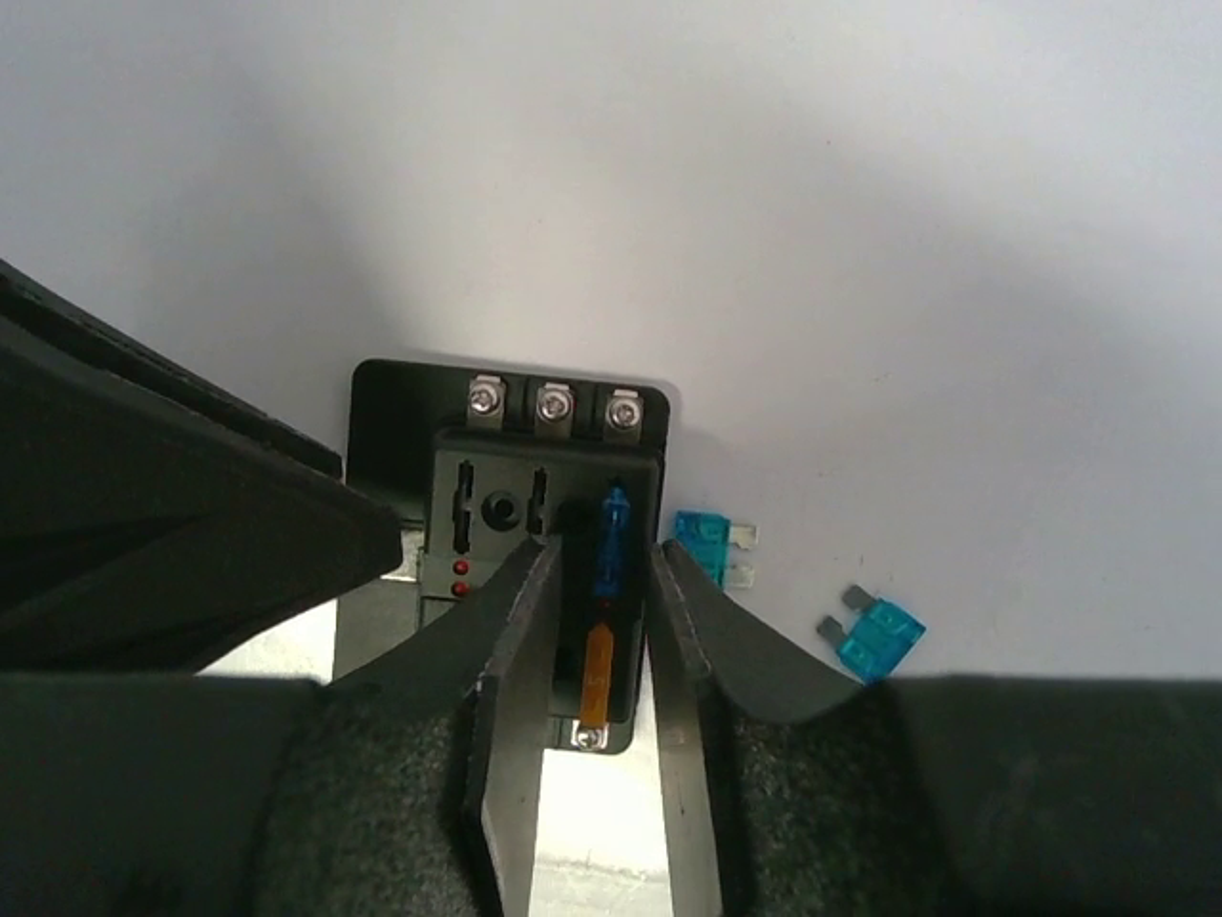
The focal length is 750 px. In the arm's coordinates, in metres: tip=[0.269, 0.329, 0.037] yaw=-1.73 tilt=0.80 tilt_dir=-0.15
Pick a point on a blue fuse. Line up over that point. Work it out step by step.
Blue fuse: at (611, 535)
Where the gripper would land: (587, 554)
Gap right in the image ≈ 0.004 m
Gap up in the image ≈ 0.004 m
Image right, in the arm's axes = (cos(yaw), sin(yaw)) = (cos(-1.73), sin(-1.73)) = (-0.159, -0.987)
Image up, in the arm's axes = (-sin(yaw), cos(yaw)) = (0.987, -0.159)
Move = gap right × image right + gap up × image up = 0.004 × (-0.159, -0.987) + 0.004 × (0.987, -0.159) = (0.003, -0.005) m
Target = tip + move = (0.269, 0.329) + (0.003, -0.005) = (0.272, 0.324) m
Length of the move = √(0.003² + (-0.005)²) = 0.006 m
Lined up to begin with (within 0.02 m)? 0.006 < 0.02, so yes
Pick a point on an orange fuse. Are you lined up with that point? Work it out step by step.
Orange fuse: at (598, 669)
Where the gripper would land: (587, 554)
Gap right in the image ≈ 0.002 m
Gap up in the image ≈ -0.023 m
Image right, in the arm's axes = (cos(yaw), sin(yaw)) = (cos(-1.73), sin(-1.73)) = (-0.159, -0.987)
Image up, in the arm's axes = (-sin(yaw), cos(yaw)) = (0.987, -0.159)
Move = gap right × image right + gap up × image up = 0.002 × (-0.159, -0.987) + (-0.023) × (0.987, -0.159) = (-0.023, 0.002) m
Target = tip + move = (0.269, 0.329) + (-0.023, 0.002) = (0.246, 0.331) m
Length of the move = √((-0.023)² + 0.002²) = 0.023 m
Lined up (within 0.02 m)? 0.023 ≥ 0.02, so no
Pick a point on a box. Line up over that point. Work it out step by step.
Box: at (493, 501)
Where the gripper would land: (587, 554)
Gap right in the image ≈ -0.019 m
Gap up in the image ≈ 0.010 m
Image right, in the arm's axes = (cos(yaw), sin(yaw)) = (cos(-1.73), sin(-1.73)) = (-0.159, -0.987)
Image up, in the arm's axes = (-sin(yaw), cos(yaw)) = (0.987, -0.159)
Move = gap right × image right + gap up × image up = -0.019 × (-0.159, -0.987) + 0.010 × (0.987, -0.159) = (0.013, 0.017) m
Target = tip + move = (0.269, 0.329) + (0.013, 0.017) = (0.282, 0.346) m
Length of the move = √(0.013² + 0.017²) = 0.021 m
Lined up to begin with (within 0.02 m)? 0.021 ≥ 0.02, so no
